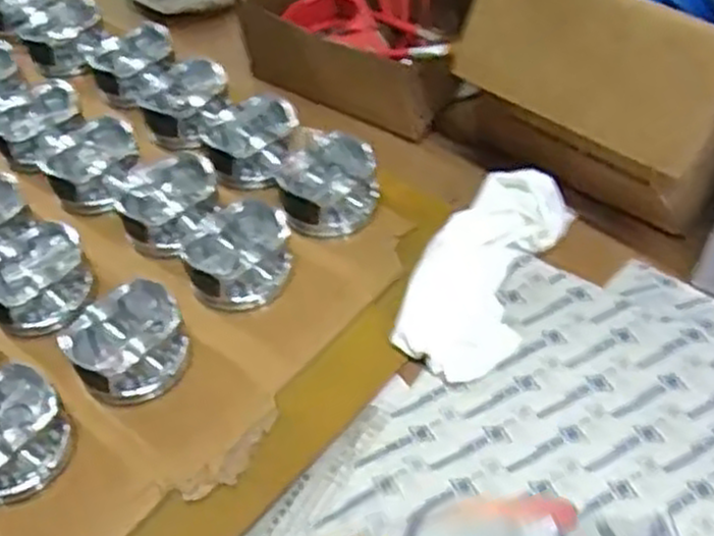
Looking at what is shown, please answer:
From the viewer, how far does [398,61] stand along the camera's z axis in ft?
2.182

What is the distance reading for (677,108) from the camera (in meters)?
0.533

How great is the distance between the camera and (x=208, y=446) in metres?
0.537

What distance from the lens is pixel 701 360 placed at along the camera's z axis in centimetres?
57.4

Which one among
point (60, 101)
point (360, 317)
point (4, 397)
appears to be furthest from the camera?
point (60, 101)

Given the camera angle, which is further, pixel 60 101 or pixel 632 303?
pixel 60 101

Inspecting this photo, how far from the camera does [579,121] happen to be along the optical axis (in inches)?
22.77

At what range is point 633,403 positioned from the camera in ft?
1.806

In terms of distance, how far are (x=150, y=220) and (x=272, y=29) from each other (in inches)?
8.97

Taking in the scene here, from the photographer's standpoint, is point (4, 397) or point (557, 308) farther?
point (557, 308)

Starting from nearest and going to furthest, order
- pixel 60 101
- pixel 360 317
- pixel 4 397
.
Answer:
pixel 4 397 < pixel 360 317 < pixel 60 101

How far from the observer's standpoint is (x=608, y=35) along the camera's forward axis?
1.818ft

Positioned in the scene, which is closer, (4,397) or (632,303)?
(4,397)

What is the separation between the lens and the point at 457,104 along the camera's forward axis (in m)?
0.771

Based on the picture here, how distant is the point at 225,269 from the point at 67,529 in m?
0.209

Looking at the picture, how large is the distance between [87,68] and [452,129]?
14.65 inches

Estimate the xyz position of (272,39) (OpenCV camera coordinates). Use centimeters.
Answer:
(-7.9, -21.2, 74.2)

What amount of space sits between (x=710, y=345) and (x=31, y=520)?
1.598 feet

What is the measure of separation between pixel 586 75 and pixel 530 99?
4.5 centimetres

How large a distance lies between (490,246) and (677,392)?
0.165 meters

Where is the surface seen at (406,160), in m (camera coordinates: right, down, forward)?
(0.044, -0.096, 0.720)

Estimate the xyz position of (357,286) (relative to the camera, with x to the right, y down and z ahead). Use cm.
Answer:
(0.0, 1.5, 63.5)

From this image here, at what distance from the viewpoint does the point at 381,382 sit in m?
0.576
